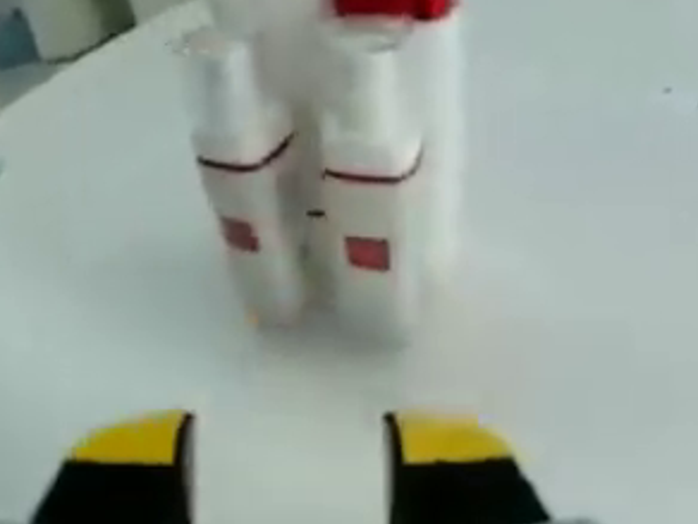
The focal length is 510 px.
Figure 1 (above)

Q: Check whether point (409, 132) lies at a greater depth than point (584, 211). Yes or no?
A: No
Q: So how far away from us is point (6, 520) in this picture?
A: 140 mm.
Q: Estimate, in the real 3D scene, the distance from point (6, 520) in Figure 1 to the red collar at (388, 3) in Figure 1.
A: That's roughly 229 mm.
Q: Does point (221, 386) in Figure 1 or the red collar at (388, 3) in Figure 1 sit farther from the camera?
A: Point (221, 386) in Figure 1 is more distant.
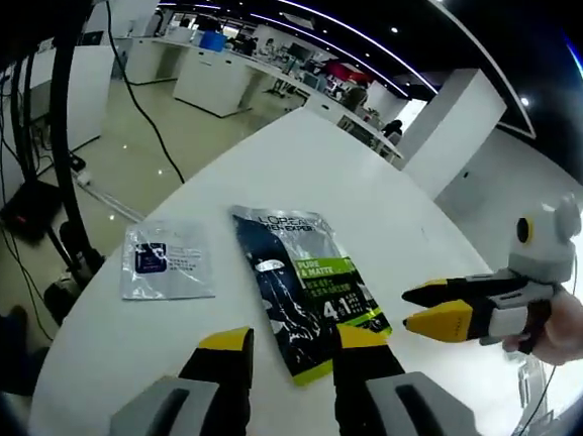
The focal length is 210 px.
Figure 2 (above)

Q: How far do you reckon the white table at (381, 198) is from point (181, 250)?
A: I get 421 mm.
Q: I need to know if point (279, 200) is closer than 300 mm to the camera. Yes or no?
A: Yes
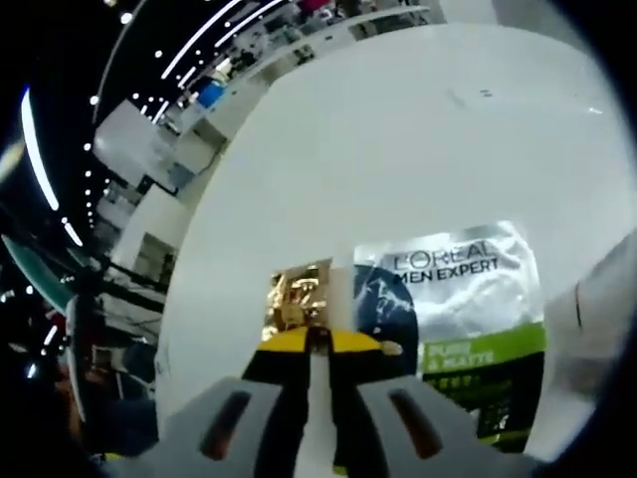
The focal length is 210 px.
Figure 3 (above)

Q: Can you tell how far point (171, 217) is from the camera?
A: Depth: 1446 mm.
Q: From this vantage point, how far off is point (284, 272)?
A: 166 mm or so.
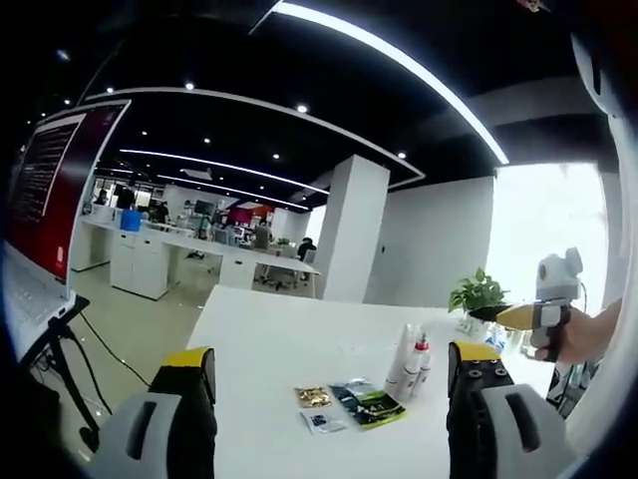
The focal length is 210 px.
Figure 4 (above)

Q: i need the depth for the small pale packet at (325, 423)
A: Looks like 281 mm.
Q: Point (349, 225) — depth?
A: Close to 2989 mm.
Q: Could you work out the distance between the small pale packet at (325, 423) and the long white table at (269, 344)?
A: ~307 mm
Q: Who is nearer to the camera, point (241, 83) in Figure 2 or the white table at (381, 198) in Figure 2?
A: The white table at (381, 198) in Figure 2 is the nearer one.
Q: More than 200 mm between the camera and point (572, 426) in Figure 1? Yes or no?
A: No
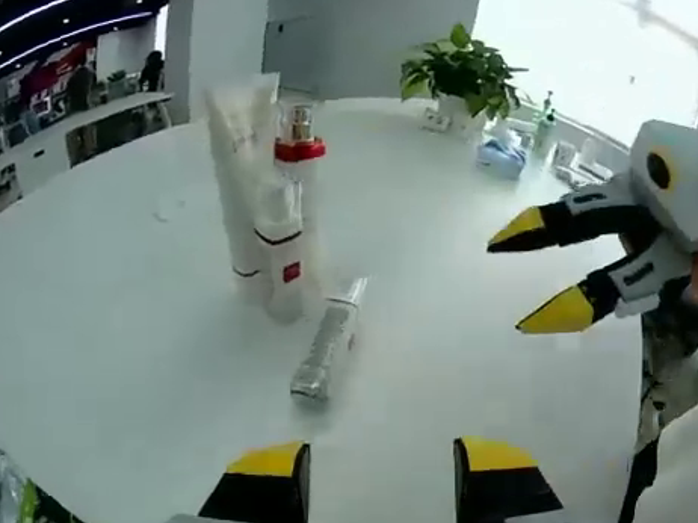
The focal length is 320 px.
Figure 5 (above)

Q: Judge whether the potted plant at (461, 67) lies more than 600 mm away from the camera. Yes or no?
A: Yes
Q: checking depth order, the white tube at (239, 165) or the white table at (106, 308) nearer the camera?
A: The white tube sits closer.
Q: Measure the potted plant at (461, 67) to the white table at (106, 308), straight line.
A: I get 990 mm.
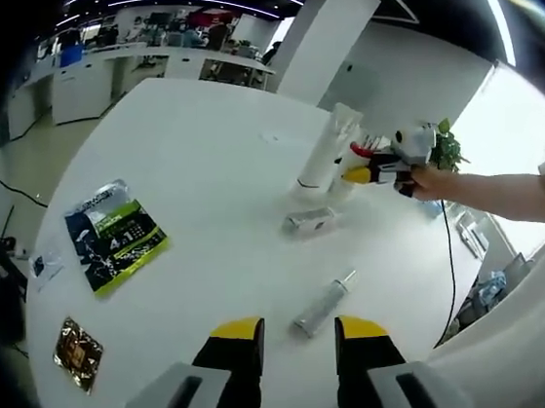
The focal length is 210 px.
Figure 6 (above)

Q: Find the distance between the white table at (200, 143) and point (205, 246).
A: That's roughly 251 mm.
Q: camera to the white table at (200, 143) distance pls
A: It's about 403 mm away.
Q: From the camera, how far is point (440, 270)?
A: It's about 380 mm away.
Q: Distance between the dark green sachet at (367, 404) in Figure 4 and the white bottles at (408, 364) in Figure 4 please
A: About 121 mm apart.
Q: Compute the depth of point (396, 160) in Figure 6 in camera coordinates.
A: Roughly 329 mm from the viewpoint.
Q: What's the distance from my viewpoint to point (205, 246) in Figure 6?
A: Around 242 mm.
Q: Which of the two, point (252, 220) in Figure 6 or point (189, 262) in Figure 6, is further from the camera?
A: Point (252, 220) in Figure 6 is the more distant one.
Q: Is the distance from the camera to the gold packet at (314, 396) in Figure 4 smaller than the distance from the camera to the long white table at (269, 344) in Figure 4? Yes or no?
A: Yes
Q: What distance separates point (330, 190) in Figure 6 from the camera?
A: Point (330, 190) in Figure 6 sits about 387 mm away.
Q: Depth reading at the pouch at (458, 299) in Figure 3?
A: 94 mm from the camera.
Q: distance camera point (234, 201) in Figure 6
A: Its depth is about 317 mm.
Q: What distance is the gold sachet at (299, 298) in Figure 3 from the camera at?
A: About 146 mm.
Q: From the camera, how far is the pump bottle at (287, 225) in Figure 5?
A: Close to 210 mm.
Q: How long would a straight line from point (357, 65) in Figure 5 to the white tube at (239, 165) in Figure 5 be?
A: Looks like 2846 mm.
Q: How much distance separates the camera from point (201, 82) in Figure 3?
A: About 3034 mm.
